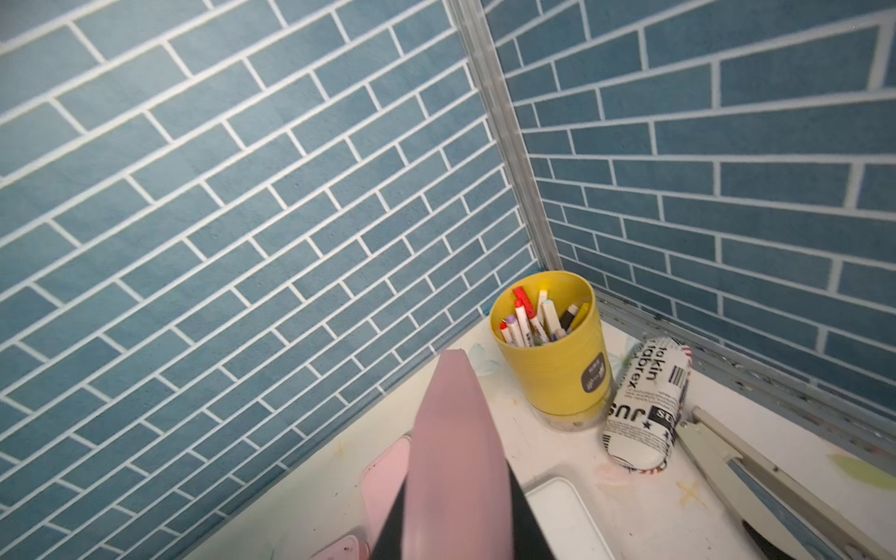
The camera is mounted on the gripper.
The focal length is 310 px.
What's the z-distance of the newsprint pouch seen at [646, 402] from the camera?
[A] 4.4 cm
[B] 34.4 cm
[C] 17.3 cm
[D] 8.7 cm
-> B
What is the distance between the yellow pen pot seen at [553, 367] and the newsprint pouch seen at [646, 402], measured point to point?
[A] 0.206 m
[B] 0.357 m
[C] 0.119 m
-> C
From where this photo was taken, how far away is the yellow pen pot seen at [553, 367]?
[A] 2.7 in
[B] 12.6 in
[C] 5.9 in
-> B
